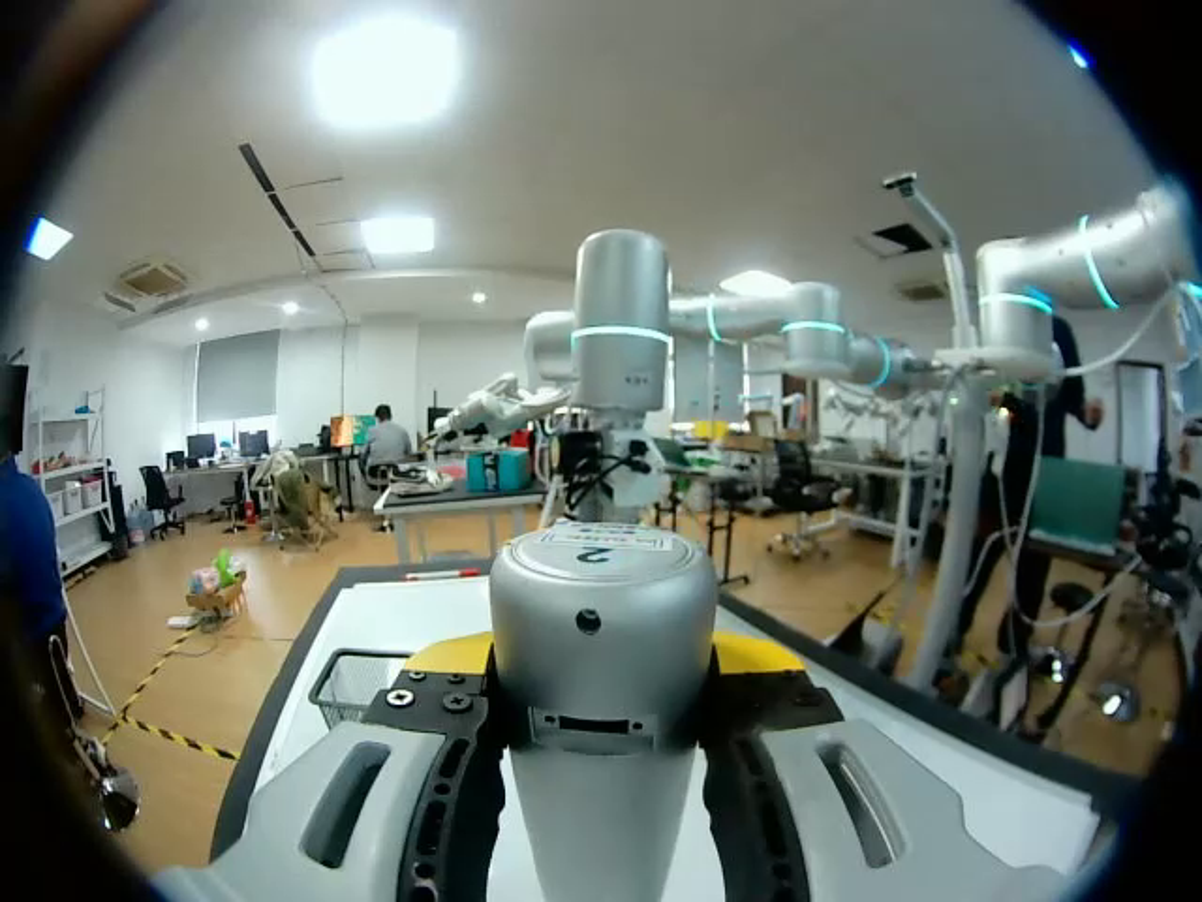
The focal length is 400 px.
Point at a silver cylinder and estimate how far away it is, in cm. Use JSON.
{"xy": [620, 339], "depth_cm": 35.9}
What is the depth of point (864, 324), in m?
4.411
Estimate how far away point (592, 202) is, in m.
2.423
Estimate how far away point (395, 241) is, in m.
2.589
